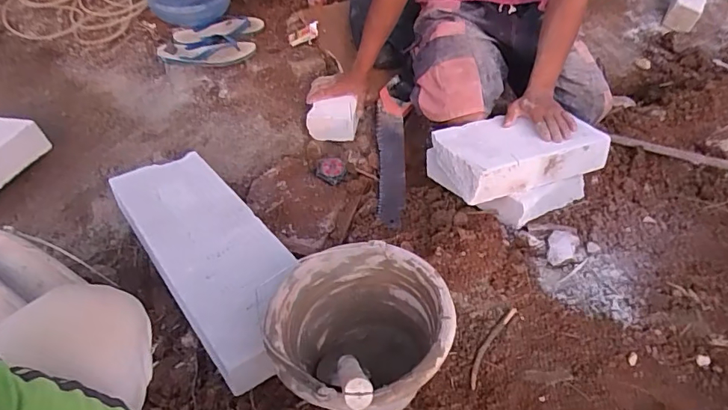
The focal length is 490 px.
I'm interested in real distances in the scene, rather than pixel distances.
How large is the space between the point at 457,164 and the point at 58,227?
2.976 feet

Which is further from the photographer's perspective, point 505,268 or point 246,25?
point 246,25

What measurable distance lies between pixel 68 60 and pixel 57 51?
0.061 meters

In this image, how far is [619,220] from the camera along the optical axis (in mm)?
1030

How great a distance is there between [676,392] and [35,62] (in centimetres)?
183.4

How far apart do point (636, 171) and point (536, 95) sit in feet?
0.954

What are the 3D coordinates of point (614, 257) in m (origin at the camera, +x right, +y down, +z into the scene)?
(0.489, 0.103, 0.962)

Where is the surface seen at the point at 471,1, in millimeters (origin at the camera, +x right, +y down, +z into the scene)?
(270, -513, 1238)

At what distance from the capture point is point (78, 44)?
1.593 m

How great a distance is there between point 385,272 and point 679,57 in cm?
157.8

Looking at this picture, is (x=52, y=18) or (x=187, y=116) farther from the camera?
(x=52, y=18)

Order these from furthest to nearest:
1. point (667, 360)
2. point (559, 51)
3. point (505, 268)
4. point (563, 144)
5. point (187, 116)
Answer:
point (187, 116) > point (559, 51) > point (563, 144) > point (505, 268) > point (667, 360)

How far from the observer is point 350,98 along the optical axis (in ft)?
4.224

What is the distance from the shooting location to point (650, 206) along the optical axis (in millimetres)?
1077

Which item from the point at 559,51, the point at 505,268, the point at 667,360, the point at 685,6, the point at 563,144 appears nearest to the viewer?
the point at 667,360

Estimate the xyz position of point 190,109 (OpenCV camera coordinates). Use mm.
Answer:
(-489, -269, 1388)

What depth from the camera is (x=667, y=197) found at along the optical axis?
1092mm

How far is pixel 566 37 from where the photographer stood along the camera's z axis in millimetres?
1090

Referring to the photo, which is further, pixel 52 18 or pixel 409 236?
pixel 52 18

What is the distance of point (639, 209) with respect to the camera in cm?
106.3

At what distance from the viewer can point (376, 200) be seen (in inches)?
46.59

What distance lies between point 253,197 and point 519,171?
0.602 m

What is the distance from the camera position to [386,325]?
815 millimetres
